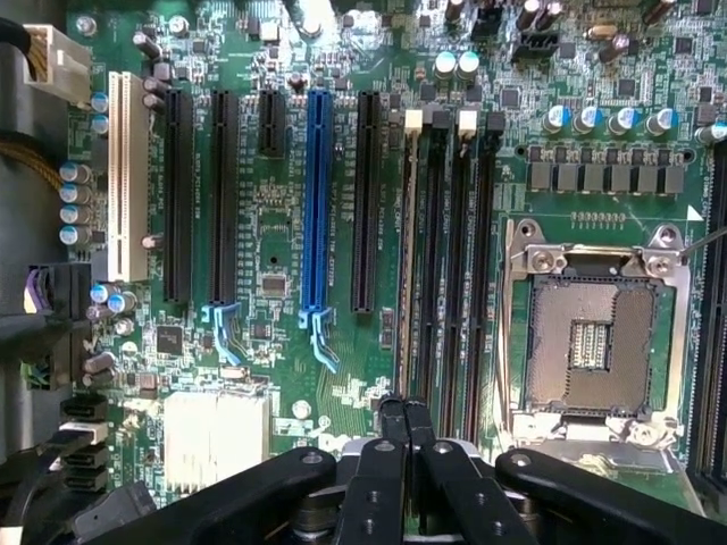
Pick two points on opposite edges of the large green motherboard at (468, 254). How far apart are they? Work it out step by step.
Real size ≈ 23.5 cm
Endpoints: (149, 254), (704, 254)
Apparent size = 704 - 149 = 555 px
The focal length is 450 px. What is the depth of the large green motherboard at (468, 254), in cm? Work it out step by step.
Distance = focal length × real size / apparent size = 450 × 23.5 / 555 = 19.1 cm
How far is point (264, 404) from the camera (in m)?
0.192
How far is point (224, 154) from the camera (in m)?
0.186
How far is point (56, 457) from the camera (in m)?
0.183
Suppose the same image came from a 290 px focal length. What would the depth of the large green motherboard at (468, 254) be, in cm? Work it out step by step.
Distance = focal length × real size / apparent size = 290 × 23.5 / 555 = 12.3 cm
